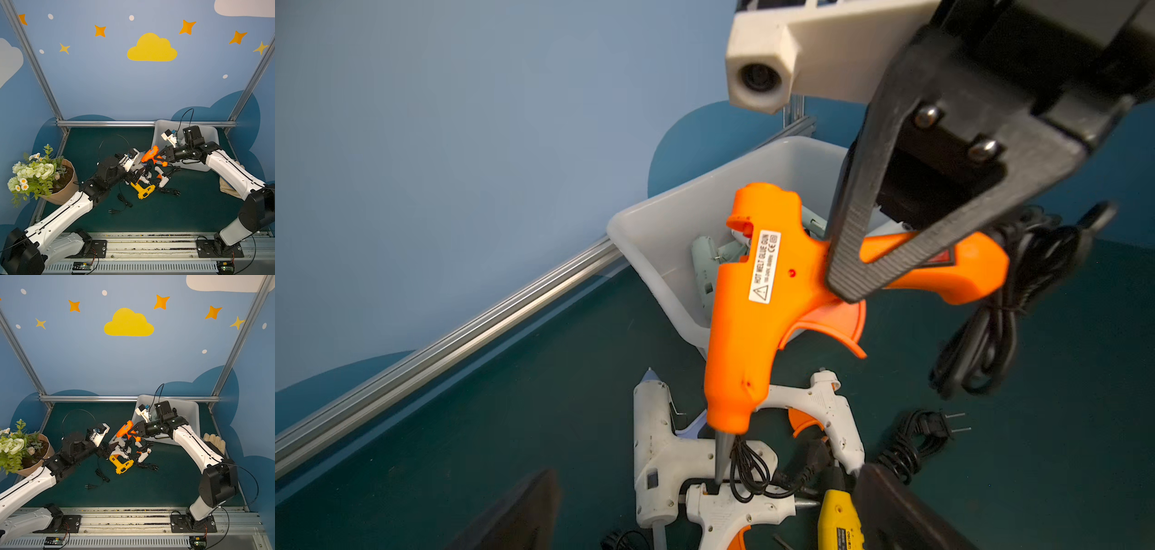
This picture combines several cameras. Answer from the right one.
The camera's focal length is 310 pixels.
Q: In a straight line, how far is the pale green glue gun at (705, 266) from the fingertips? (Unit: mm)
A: 358 millimeters
